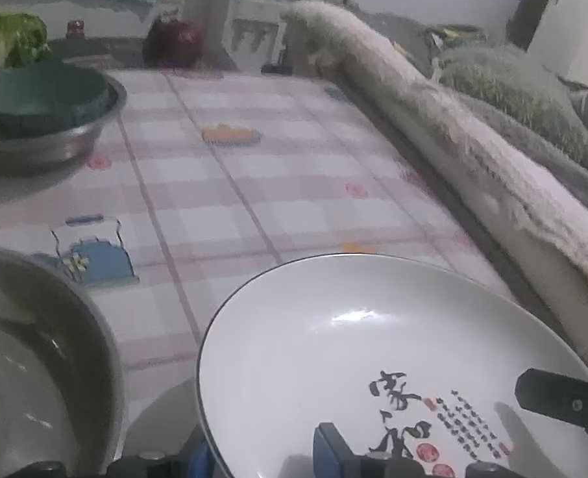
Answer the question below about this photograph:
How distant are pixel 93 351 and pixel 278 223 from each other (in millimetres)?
192

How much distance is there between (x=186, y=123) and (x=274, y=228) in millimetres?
178

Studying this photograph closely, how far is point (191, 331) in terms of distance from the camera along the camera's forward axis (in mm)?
264

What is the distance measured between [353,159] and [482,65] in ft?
1.07

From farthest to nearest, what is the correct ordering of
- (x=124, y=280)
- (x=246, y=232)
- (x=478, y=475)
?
(x=246, y=232)
(x=124, y=280)
(x=478, y=475)

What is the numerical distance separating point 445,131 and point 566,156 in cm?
21.5

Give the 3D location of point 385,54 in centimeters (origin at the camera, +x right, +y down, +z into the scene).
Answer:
(13.3, -27.1, 66.3)

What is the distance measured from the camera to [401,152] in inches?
21.95

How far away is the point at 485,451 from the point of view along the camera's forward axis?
0.18 meters

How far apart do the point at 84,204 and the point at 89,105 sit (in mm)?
78

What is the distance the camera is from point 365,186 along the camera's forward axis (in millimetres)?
449

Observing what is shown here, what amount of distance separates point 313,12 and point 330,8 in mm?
44

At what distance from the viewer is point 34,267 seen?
0.738 feet

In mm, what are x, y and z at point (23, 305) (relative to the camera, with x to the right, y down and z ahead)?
(-140, 30, 222)

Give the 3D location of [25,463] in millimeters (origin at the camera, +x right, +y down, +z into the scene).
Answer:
(-119, 95, 173)

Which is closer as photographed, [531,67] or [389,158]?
[389,158]

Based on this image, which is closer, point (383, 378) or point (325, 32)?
point (383, 378)

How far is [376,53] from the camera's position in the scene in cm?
66.2

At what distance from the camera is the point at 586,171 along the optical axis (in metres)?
0.58

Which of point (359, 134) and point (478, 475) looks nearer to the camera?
point (478, 475)

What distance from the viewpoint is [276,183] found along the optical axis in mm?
412

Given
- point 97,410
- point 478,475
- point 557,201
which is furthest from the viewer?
point 557,201

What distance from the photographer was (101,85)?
374mm
